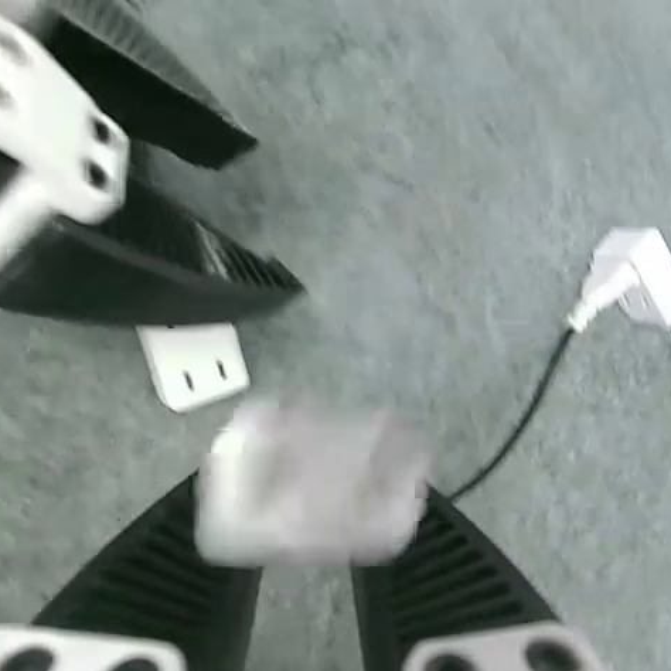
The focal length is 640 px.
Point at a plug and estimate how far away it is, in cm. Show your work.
Pixel: (634, 272)
Endpoints: (626, 229), (629, 316)
Size in pixels = √((629 - 626)² + (316 - 229)²) = 87 px
Actual size ≈ 4.4 cm
Distance = focal length × actual size / size in pixels = 640 × 4.4 / 87 = 32.4 cm
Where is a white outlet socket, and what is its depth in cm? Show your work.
Pixel: (197, 364)
Endpoints: (150, 373), (239, 346)
Size in pixels = √((239 - 150)² + (373 - 346)²) = 93 px
Actual size ≈ 3.1 cm
Distance = focal length × actual size / size in pixels = 640 × 3.1 / 93 = 21.3 cm
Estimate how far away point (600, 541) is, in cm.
34.3
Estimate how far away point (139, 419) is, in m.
0.230
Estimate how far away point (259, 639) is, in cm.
25.9
